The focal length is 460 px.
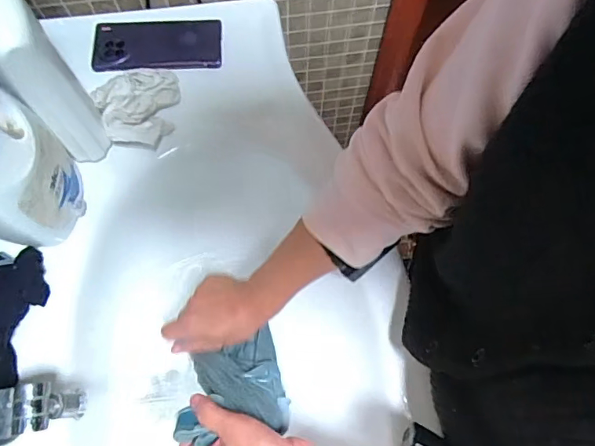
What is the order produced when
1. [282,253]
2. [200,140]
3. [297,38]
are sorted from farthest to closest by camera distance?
[297,38], [200,140], [282,253]

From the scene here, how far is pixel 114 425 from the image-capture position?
583mm

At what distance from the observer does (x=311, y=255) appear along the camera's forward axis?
441 millimetres

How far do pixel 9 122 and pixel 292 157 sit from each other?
0.300 m

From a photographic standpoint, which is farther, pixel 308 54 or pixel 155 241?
pixel 308 54

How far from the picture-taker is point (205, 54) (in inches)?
23.87

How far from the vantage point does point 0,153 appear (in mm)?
409

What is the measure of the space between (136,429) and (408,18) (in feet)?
2.657

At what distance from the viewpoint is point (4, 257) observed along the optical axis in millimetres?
509

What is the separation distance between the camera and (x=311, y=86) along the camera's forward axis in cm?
107.3

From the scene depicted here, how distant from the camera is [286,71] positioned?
60.1cm

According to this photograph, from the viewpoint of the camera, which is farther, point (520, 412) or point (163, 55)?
point (163, 55)

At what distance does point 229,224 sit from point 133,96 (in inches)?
7.82

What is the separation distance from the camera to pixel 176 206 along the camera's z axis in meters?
0.608

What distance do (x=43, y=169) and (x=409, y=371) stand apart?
1.367 ft

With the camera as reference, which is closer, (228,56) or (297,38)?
(228,56)

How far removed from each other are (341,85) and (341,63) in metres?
0.077

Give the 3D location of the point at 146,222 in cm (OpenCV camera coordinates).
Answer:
(-20.0, -0.1, 61.0)

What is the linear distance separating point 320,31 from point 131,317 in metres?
0.635

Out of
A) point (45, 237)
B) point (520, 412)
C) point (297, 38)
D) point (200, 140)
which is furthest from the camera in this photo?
point (297, 38)

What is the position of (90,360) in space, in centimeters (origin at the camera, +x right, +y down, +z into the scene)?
(-27.0, 17.9, 60.2)

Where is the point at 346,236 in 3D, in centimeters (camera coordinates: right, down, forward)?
(4.3, 1.2, 40.5)

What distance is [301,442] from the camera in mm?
377
